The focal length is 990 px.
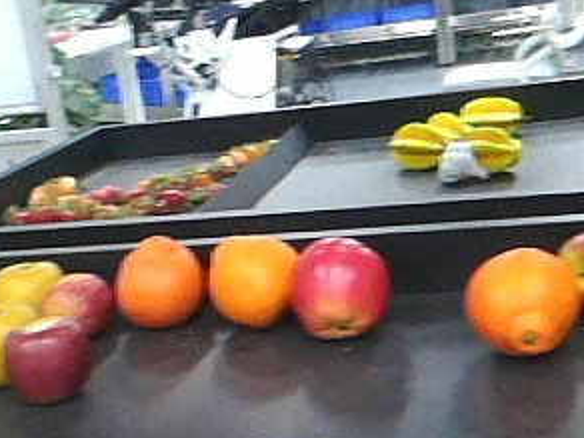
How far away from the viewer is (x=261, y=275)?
970 mm

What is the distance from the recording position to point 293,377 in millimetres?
876

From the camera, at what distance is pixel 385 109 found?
1824mm

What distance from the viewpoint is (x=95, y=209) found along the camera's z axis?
151.7 cm

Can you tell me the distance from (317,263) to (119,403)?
22.1cm

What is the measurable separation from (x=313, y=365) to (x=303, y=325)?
0.11 metres

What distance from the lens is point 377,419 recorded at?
30.57 inches

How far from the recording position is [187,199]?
150.2 cm

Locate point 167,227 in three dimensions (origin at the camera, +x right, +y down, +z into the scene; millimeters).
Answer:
(-152, 11, 1199)

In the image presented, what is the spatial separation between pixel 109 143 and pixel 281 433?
1.30 m

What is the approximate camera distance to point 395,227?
113.4 centimetres

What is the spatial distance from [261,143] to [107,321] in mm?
882

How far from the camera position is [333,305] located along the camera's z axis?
2.981 ft

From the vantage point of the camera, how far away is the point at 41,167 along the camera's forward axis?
1.74 m

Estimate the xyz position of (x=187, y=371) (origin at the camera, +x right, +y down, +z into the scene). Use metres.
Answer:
(-0.099, 0.144, 0.924)

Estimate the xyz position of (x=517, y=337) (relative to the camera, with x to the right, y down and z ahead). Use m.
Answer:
(0.187, 0.099, 0.819)

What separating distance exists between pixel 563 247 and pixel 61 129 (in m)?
1.17

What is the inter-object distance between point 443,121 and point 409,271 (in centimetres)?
62.8
